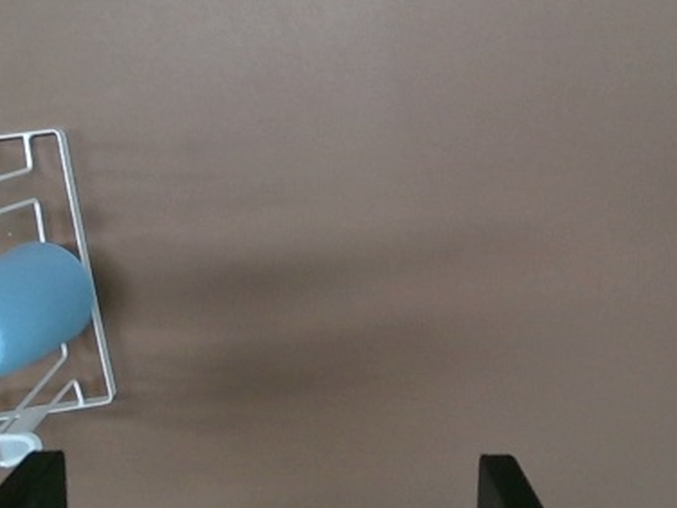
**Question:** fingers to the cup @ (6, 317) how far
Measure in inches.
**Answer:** 12.4 in.

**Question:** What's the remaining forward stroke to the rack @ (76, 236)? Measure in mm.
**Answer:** Close to 393 mm.

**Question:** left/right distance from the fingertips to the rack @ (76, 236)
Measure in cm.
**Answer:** 18.5 cm left to line up with the rack @ (76, 236).

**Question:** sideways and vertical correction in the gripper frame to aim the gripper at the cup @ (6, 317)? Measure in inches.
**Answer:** The alignment correction needed for the cup @ (6, 317) in the tool frame is 7.1 in left and 1.1 in down.

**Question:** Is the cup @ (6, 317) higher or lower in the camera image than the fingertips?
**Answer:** In the camera image, the cup @ (6, 317) appears higher than the fingertips.

